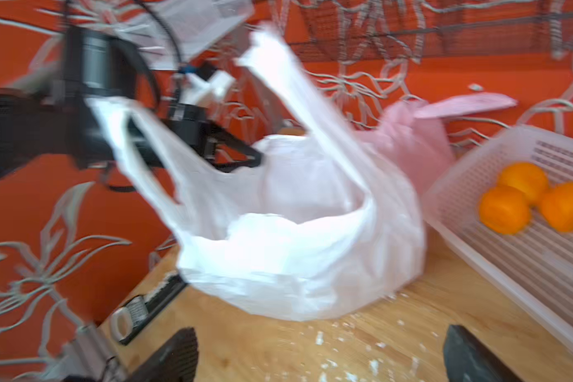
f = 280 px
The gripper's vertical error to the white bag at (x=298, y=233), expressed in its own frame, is 6 centimetres down.
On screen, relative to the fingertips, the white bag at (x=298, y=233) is higher.
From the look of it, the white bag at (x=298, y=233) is 25 centimetres from the camera.
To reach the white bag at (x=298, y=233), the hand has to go left.
